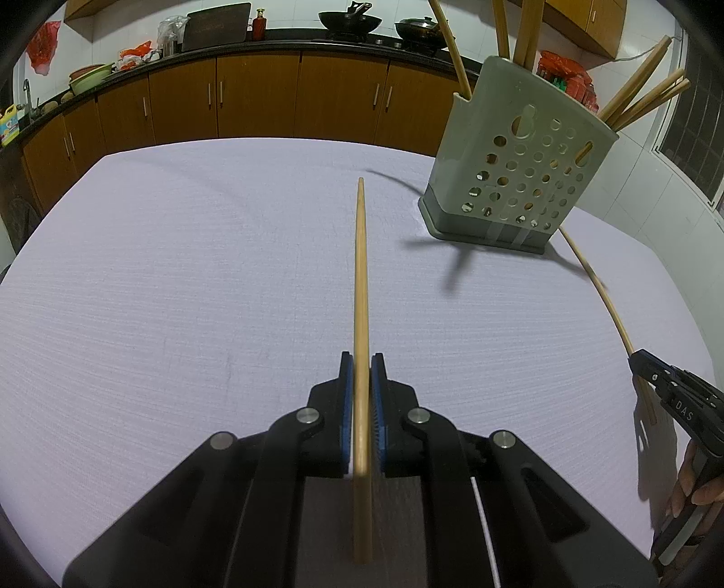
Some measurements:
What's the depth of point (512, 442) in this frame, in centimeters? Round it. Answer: 6cm.
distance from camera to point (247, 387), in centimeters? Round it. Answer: 12cm.
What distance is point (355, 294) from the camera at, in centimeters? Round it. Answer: 16cm.
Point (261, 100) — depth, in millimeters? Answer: 965mm.
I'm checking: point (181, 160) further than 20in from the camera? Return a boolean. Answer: False
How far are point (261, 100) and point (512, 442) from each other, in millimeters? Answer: 1380mm.
